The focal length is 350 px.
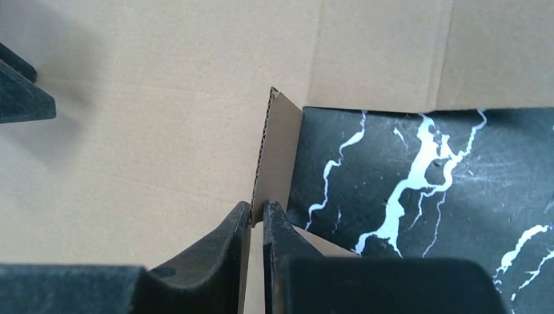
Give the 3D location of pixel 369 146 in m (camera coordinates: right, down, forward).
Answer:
(0.046, -0.005, 0.174)

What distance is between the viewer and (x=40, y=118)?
197 mm

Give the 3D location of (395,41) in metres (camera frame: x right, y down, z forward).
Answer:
(0.058, -0.057, 0.173)

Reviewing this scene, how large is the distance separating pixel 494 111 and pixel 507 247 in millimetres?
61

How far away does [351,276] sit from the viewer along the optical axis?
3.3cm

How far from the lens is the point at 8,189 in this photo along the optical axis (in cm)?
26.0

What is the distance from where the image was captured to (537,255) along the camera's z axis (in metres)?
0.149

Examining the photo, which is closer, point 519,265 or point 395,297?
point 395,297

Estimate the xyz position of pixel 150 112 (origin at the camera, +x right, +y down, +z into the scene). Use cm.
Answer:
(-7.9, -2.8, 21.8)

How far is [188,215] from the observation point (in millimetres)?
206

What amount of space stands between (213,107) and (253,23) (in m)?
0.053

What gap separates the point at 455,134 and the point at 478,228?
4.4 cm

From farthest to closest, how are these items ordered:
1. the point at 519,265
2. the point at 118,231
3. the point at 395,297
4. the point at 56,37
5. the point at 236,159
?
1. the point at 56,37
2. the point at 118,231
3. the point at 236,159
4. the point at 519,265
5. the point at 395,297

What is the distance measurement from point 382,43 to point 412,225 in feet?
0.297

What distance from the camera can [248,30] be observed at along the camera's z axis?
0.199 metres

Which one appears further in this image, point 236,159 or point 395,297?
point 236,159

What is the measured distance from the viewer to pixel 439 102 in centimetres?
16.4

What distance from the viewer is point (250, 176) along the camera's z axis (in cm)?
19.4

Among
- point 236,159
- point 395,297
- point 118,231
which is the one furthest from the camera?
point 118,231

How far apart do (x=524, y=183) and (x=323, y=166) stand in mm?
90

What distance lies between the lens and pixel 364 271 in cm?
3.3

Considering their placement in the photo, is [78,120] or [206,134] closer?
[206,134]

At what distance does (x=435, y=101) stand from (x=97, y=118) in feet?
0.682
